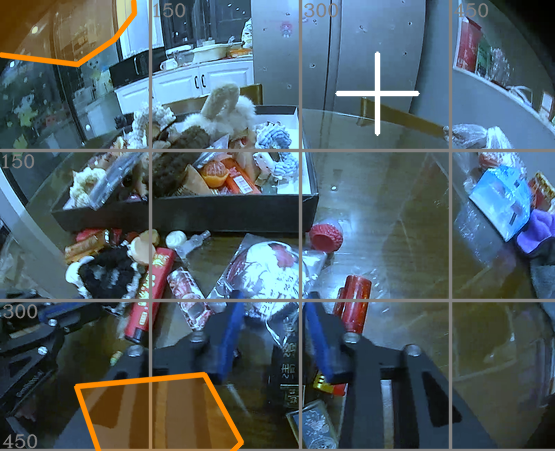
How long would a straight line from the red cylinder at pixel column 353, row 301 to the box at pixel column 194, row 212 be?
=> I get 13.3 cm.
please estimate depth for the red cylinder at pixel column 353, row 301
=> I'd say 13.0 cm.
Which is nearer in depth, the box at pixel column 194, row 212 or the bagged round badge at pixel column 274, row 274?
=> The bagged round badge is closer to the camera.
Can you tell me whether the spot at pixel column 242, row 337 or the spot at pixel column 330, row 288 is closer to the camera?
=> The spot at pixel column 242, row 337, by the look of it.
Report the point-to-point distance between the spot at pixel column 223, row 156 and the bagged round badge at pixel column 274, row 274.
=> It comes to 12.0 cm.
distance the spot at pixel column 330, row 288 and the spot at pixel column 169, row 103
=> It comes to 63.1 cm.
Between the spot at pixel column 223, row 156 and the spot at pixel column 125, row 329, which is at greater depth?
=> the spot at pixel column 223, row 156
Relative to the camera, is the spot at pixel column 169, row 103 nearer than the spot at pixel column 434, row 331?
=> no
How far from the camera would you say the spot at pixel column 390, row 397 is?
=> I'd say 9.6 cm.
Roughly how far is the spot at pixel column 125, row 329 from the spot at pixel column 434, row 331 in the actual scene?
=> My estimate is 23.4 cm.
